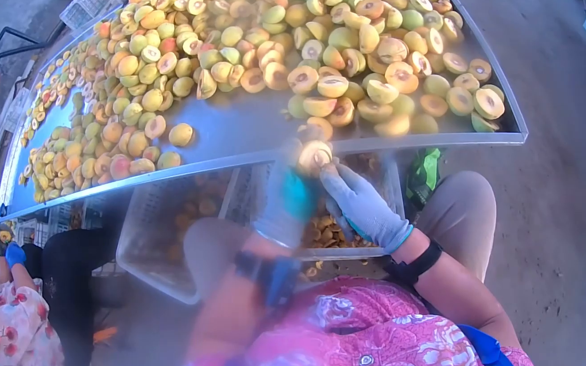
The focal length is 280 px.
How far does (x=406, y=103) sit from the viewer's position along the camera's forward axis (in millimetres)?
476

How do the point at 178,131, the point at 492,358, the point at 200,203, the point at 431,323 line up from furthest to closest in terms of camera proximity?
the point at 200,203, the point at 178,131, the point at 431,323, the point at 492,358

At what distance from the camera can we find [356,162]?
753 millimetres

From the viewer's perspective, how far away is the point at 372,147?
0.436 meters

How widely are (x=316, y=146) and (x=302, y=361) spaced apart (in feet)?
0.920

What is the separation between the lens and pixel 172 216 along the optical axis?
3.081 ft

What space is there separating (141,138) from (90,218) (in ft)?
1.807

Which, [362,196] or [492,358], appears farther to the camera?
[362,196]

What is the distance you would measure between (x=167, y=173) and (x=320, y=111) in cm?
33.0

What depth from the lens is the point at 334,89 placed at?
49.6 centimetres

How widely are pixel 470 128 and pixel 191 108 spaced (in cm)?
63.5

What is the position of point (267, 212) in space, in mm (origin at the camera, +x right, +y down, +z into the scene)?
(-35, 42, 382)

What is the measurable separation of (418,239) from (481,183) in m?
0.171

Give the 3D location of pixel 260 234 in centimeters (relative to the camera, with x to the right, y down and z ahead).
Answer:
(-4.5, 7.1, 37.6)

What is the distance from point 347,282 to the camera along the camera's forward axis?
16.02 inches

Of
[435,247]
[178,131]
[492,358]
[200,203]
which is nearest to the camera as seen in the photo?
[492,358]

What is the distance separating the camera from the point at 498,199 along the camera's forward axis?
0.727m

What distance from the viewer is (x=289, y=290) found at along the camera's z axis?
0.338 meters

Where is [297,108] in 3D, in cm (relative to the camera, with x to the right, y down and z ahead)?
(0.8, -15.0, 53.8)

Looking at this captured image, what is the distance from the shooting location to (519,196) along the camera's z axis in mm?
704

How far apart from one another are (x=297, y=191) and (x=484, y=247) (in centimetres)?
31.2

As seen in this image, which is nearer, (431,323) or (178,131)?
(431,323)
